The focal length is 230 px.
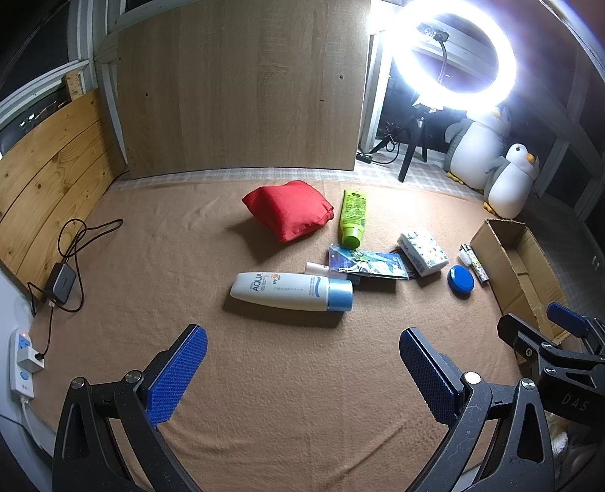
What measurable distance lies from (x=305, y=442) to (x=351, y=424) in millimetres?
53

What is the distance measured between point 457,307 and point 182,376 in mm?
354

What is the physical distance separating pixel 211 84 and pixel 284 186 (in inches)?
11.31

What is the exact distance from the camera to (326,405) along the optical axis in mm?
211

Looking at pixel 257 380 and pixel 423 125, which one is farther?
pixel 423 125

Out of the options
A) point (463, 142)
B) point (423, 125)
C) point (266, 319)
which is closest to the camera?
point (266, 319)

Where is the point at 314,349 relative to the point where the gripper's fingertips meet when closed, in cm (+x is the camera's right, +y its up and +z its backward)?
(1.2, -6.9, -12.2)

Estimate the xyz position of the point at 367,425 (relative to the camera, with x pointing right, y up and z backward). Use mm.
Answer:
(69, -180, -197)

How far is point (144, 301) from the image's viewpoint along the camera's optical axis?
0.884 ft

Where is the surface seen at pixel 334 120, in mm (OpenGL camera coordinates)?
(63, 283, -420)

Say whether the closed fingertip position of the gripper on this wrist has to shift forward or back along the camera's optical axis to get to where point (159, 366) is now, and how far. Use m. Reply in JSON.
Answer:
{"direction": "back", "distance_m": 0.061}

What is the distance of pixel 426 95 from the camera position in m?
0.372

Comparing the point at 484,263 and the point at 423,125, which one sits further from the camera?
the point at 423,125

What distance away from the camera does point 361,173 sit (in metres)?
0.496

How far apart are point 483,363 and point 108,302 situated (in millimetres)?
563

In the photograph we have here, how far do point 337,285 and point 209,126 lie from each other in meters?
0.418

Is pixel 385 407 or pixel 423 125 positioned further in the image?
pixel 423 125

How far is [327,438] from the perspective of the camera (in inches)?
7.38

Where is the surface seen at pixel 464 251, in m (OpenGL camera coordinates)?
(0.285, 0.011, -0.341)

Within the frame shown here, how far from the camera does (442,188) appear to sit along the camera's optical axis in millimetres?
498

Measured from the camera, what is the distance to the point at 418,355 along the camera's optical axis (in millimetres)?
85

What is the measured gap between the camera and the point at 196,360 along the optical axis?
0.094 meters

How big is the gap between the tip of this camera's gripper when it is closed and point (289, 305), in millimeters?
137

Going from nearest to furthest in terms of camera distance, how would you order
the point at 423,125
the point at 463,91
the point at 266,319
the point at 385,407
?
the point at 385,407, the point at 266,319, the point at 463,91, the point at 423,125

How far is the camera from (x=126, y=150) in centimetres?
41.0

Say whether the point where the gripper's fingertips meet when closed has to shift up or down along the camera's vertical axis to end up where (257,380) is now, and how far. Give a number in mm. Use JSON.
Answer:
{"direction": "down", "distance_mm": 98}

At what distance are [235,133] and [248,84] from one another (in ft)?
0.366
